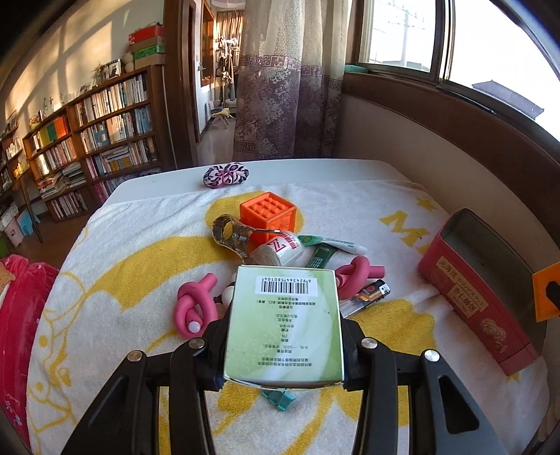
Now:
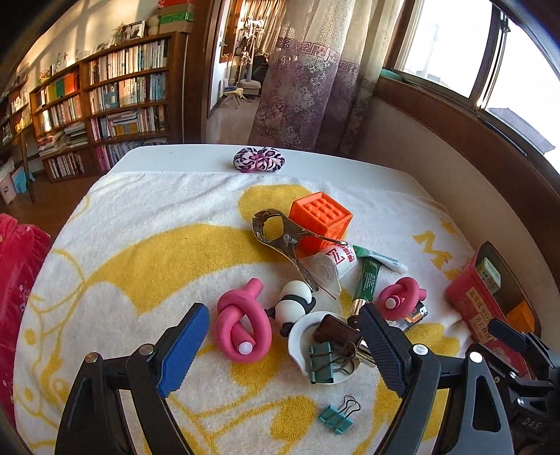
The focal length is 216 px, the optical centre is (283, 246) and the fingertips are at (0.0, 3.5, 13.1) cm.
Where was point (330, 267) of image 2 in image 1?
[271, 255]
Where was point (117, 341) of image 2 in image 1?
[107, 333]
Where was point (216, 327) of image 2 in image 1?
[174, 313]
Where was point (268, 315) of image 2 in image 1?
[215, 300]
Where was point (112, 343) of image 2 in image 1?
[103, 335]
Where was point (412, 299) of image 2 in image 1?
[359, 276]
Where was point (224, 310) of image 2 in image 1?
[181, 299]
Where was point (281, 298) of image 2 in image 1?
[228, 285]
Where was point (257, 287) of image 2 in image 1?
[211, 280]
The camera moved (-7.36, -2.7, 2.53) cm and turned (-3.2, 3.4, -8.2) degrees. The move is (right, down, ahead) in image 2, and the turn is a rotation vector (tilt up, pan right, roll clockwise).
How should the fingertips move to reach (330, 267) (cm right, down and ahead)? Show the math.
In image 1: (271, 255)
Lens distortion: small
Without the rotation = (271, 255) rotated by (3.2, -3.4, 8.2) degrees = (258, 240)
Parallax in x = 258 - 330 = -72 px
Pixels from centre = 258 - 283 = -25 px
Depth = (focal length * move right - pixels from centre * move ahead) / parallax = (216 * (-7.36) - (-25) * 2.53) / (-72) = (-1589.76 - (-63.25)) / (-72) = -1526.51 / (-72) = 21.2 cm
Right of the camera = (x - centre x) * depth / focal length = (330 - 283) * 21.2 / 216 = 4.6 cm
Down from the camera = (y - centre y) * depth / focal length = (267 - 246) * 21.2 / 216 = 2.1 cm
Offset = (right, down, depth) - fingertips = (4.6, 2.1, 21.2) - (0.0, 3.5, 13.1) = (4.6, -1.4, 8.1) cm
If I closed now, would that point be between the fingertips? no
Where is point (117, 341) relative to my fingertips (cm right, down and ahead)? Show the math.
In image 1: (107, 333)
Lens distortion: too large to triangulate
Depth by eye ~ 14.1 cm
Right of the camera ~ -15.3 cm
Down from the camera ~ 8.8 cm
Offset = (right, down, depth) - fingertips = (-15.3, 8.8, 14.1) - (0.0, 3.5, 13.1) = (-15.3, 5.3, 1.0) cm
If I closed now, would that point be between the fingertips? no
